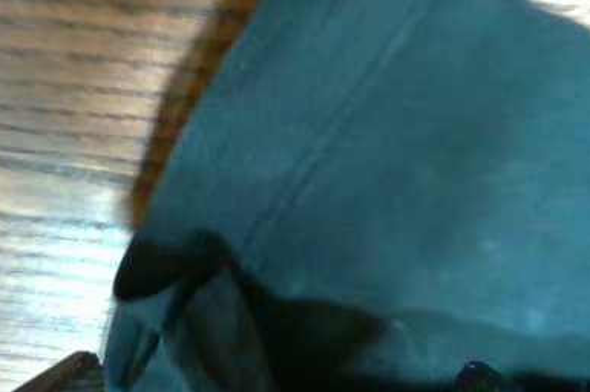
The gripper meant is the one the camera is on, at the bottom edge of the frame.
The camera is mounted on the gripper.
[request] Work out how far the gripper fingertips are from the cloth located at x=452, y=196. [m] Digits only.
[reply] 0.060
